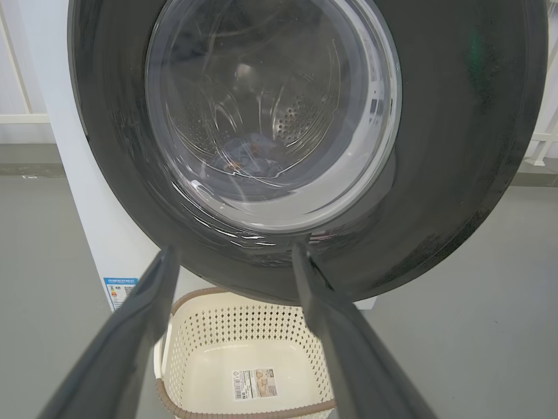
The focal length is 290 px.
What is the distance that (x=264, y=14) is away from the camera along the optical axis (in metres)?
0.360

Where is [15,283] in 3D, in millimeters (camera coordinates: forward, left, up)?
(612, 645, -183)

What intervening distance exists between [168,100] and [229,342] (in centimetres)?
46.3

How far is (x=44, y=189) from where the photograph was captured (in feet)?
3.212

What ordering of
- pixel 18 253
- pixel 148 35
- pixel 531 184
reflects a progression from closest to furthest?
pixel 148 35 → pixel 18 253 → pixel 531 184

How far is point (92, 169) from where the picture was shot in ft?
1.308

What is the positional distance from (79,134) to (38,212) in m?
0.726

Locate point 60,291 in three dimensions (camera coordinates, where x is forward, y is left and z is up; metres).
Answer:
(0.616, 0.523, -0.200)

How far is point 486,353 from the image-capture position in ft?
2.040

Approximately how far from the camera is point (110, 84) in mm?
330

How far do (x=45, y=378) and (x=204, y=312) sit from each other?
30.8cm

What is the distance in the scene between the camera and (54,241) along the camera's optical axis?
0.752 m

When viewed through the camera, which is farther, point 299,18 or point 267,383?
point 267,383

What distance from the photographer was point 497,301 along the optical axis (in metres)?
0.761

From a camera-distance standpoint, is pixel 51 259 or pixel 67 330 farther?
pixel 51 259

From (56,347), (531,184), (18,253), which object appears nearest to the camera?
(56,347)

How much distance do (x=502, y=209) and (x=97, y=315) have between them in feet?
4.804

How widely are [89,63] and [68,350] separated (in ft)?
1.736

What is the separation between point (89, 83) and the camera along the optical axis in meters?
0.310

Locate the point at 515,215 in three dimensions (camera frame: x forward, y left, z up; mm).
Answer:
(1197, -924, -23)

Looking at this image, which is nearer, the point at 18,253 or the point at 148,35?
the point at 148,35

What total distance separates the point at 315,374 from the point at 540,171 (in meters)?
1.564

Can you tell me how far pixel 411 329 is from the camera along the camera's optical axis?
65.5 cm
